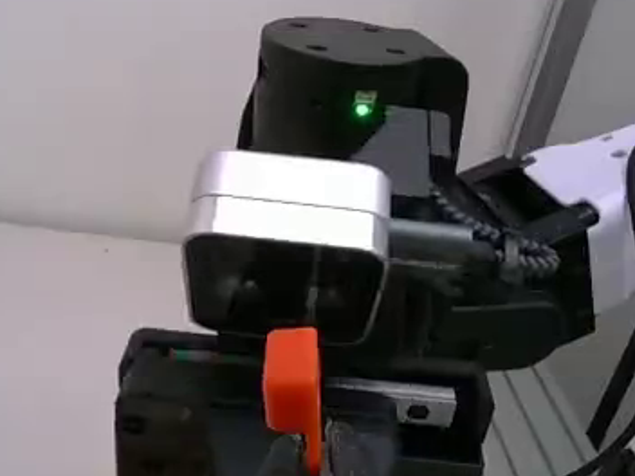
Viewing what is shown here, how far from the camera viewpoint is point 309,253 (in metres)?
0.144

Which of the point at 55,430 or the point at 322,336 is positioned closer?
the point at 322,336

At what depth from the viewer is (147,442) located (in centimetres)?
18.3

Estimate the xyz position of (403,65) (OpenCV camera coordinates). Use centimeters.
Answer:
(2.7, -5.6, 22.5)

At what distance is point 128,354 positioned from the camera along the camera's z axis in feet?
0.624

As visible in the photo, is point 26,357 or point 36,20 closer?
point 26,357

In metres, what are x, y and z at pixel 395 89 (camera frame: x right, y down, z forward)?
(0.025, -0.048, 0.227)

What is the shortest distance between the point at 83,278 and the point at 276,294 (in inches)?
29.34

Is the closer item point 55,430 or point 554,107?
point 55,430

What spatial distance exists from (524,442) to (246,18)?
1.824 ft

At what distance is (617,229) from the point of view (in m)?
0.282

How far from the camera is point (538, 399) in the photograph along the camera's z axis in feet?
2.474

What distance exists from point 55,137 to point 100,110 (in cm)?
6.9

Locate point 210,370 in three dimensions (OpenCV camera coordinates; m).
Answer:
(-0.028, 0.034, 0.184)

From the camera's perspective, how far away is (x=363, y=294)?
156mm

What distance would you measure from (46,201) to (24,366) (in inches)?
11.44

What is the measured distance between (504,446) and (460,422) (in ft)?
1.738

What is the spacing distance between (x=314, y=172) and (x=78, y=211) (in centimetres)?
84.6

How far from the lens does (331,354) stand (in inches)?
7.63

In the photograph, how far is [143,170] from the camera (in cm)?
91.0

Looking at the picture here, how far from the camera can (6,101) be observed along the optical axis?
0.849m

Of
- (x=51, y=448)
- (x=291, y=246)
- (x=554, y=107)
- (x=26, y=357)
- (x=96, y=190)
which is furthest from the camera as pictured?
(x=96, y=190)

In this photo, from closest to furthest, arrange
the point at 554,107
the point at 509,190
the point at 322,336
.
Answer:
the point at 322,336, the point at 509,190, the point at 554,107
